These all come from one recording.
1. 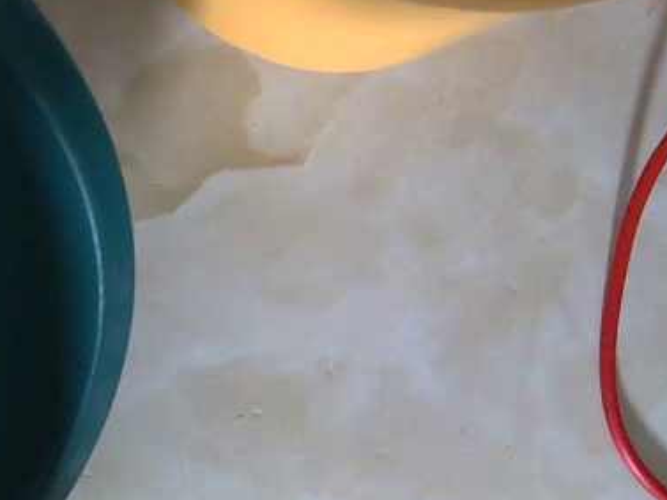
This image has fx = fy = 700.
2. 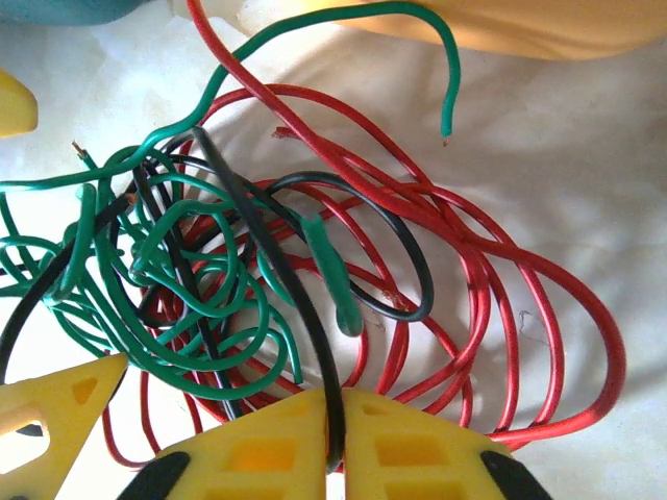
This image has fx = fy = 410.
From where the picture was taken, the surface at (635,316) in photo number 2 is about 11.8 cm away.
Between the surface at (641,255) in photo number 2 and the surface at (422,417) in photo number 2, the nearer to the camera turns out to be the surface at (422,417) in photo number 2.
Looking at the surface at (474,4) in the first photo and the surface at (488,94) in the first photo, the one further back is the surface at (488,94) in the first photo.
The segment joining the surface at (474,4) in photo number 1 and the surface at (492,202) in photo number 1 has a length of 7.5 cm.
